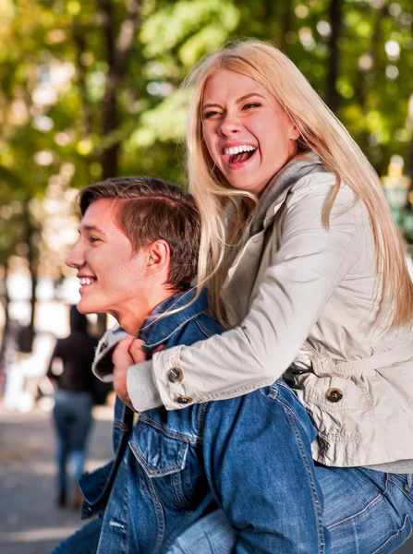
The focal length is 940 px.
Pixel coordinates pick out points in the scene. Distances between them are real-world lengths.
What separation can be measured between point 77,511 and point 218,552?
8.52m

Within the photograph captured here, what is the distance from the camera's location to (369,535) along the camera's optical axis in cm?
257

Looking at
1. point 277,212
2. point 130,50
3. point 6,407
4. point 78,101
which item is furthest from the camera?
point 6,407

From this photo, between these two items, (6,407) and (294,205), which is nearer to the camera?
(294,205)

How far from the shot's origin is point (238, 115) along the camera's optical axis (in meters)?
2.85

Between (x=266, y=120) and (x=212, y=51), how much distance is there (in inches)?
16.6

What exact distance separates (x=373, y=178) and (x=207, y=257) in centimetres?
54

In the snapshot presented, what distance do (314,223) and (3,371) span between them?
2547cm

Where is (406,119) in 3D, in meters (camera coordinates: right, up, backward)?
(3.32, 2.62, -15.69)

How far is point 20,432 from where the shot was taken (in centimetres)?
1808

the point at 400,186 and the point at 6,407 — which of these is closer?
the point at 400,186

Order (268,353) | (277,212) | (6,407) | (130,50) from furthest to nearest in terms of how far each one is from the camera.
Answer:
(6,407), (130,50), (277,212), (268,353)

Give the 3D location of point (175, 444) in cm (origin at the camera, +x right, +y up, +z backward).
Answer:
(-8, -43, -242)

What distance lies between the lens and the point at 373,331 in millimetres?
2633

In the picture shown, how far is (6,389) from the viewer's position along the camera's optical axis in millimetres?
23406

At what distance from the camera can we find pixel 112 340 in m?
2.92

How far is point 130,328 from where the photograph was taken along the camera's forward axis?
2.78m

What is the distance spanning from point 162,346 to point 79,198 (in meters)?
0.59

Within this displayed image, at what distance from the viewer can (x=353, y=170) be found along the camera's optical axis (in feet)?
8.96

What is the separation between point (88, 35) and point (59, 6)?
1.31 m

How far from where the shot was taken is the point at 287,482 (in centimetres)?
226

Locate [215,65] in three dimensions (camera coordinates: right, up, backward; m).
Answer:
(0.03, 0.66, -2.93)

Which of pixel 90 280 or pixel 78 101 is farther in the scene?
pixel 78 101
